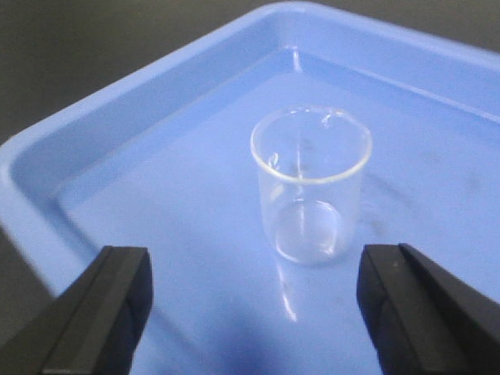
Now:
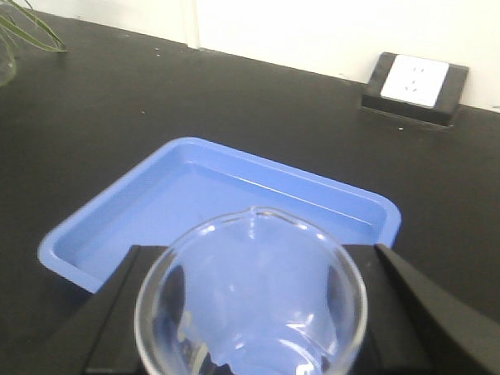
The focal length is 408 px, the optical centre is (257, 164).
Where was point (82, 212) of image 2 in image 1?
[84, 105]
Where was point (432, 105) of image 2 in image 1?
out of view
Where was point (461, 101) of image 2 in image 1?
out of view
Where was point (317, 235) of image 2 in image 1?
moved
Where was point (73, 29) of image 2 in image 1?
out of view
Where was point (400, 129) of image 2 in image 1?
out of view
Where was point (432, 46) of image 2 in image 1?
out of view
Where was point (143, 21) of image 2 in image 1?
out of view
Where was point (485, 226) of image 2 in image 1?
out of view
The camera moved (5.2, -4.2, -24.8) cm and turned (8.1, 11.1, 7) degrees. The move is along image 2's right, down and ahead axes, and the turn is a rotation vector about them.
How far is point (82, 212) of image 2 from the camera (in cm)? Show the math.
In image 1: (84, 105)
Lens distortion: small
Without the rotation = (84, 105) rotated by (-8.1, -11.1, -7) degrees = (-20, 189)
Disparity in x = -20 - 82 = -102 px
Pixels from centre = -20 - 257 = -277 px
Depth = (focal length * move right - pixels from centre * move ahead) / disparity = (408 * 5.2 - (-277) * (-24.8)) / (-102) = (2121.6 - 6869.6) / (-102) = -4748 / (-102) = 46.5 cm
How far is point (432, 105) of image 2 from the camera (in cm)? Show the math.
In image 1: out of view, so can't triangulate
Estimated depth ≈ 67.0 cm
